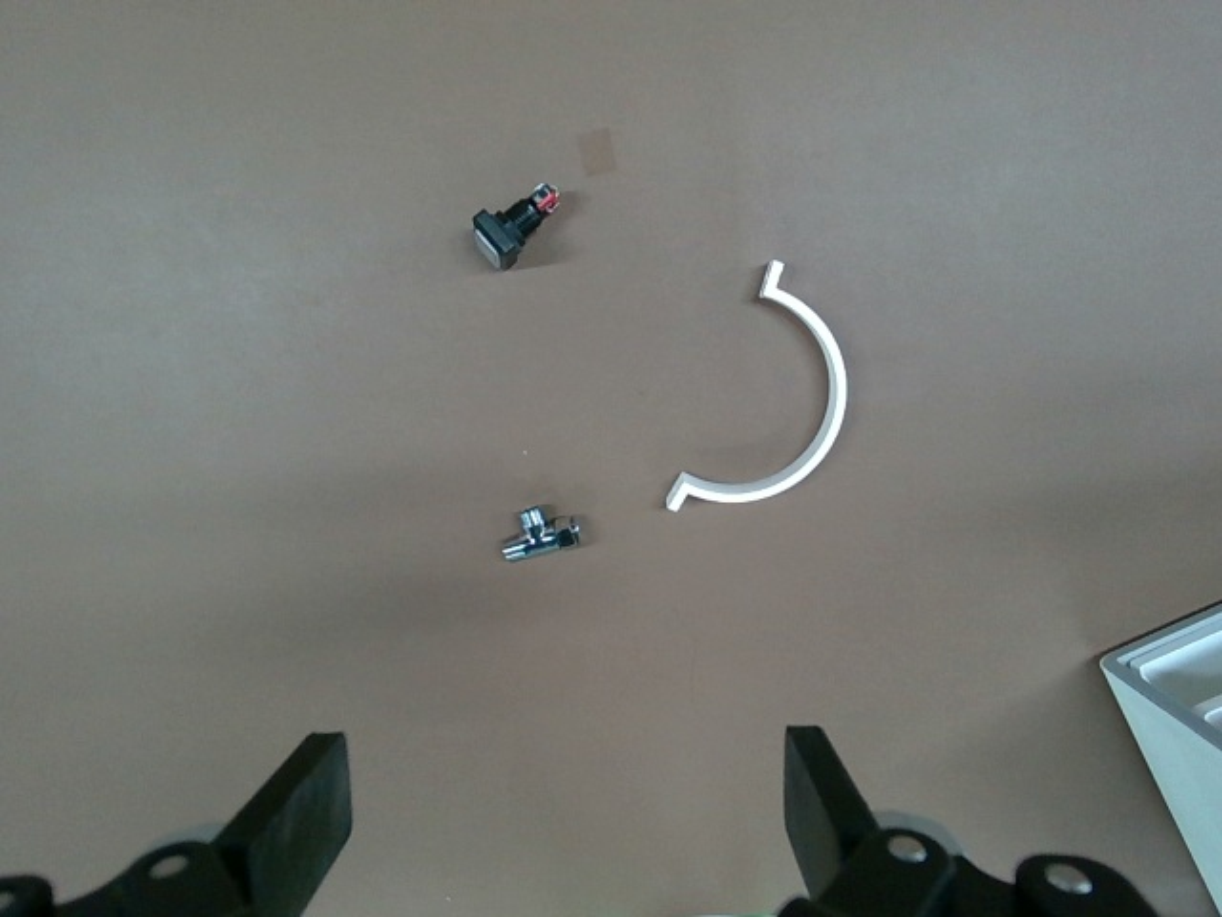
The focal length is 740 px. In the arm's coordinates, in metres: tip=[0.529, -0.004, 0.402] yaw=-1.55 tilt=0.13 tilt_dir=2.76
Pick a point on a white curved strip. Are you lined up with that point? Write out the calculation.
White curved strip: at (690, 486)
Where the gripper would land: (631, 437)
Gap right in the picture ~ 0.044 m
Gap up in the picture ~ -0.035 m
Picture right, in the arm's axes = (cos(yaw), sin(yaw)) = (cos(-1.55), sin(-1.55)) = (0.021, -1.000)
Picture up, in the arm's axes = (-sin(yaw), cos(yaw)) = (1.000, 0.021)
Move = gap right * picture right + gap up * picture up = 0.044 * (0.021, -1.000) + (-0.035) * (1.000, 0.021) = (-0.034, -0.045) m
New position = tip + move = (0.529, -0.004) + (-0.034, -0.045) = (0.495, -0.049) m
Distance to move = sqrt((-0.034)**2 + (-0.045)**2) = 0.056 m
Lined up (within 0.02 m)? 0.056 >= 0.02, so no
